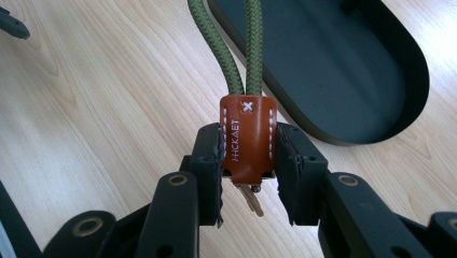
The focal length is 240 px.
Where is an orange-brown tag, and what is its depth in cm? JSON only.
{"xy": [248, 110], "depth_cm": 9.3}
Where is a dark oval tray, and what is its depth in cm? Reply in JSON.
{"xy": [346, 72], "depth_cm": 27.2}
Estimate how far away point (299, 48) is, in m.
0.274
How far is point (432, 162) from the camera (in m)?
0.260
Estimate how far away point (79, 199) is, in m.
0.236
